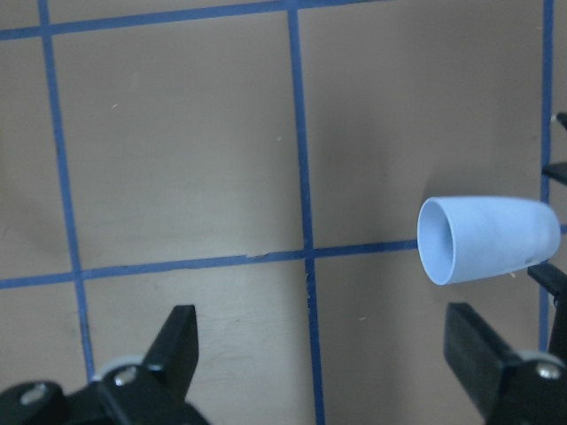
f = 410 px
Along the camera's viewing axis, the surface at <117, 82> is 39.6cm out.
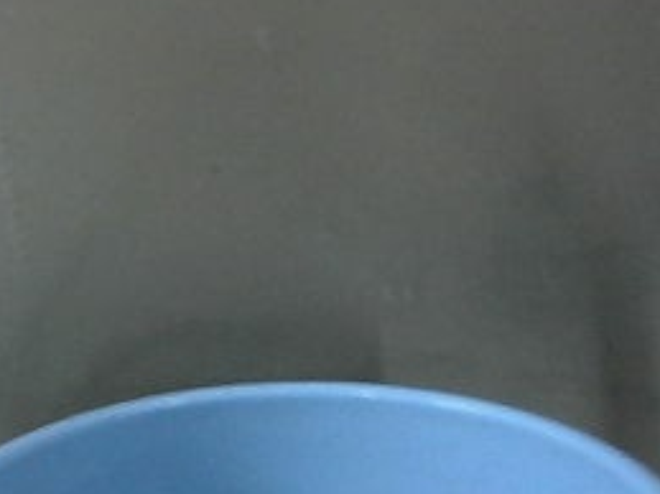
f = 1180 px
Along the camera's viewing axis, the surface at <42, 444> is 14.4cm out.
